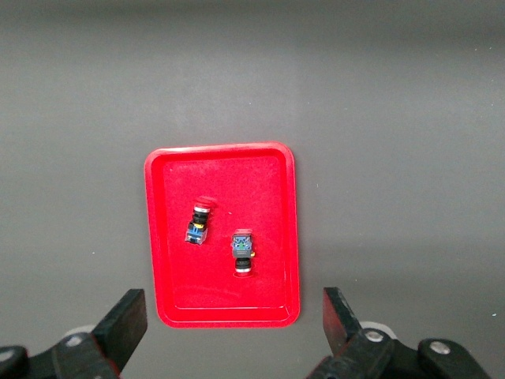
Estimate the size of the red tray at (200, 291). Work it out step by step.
Actual size: about 33.5 cm
Edge pixels: (218, 145), (228, 327)
Size in the image = sqrt((228 - 218)^2 + (327 - 145)^2) = 182 px
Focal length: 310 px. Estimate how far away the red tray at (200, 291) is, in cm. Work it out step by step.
Distance from the camera = focal length * actual size / size in the image = 310 * 33.5 / 182 = 57.1 cm
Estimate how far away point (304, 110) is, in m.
0.540
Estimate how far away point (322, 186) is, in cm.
55.1
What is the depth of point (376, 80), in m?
0.526
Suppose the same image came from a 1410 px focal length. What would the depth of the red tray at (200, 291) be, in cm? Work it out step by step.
Distance from the camera = focal length * actual size / size in the image = 1410 * 33.5 / 182 = 259.5 cm
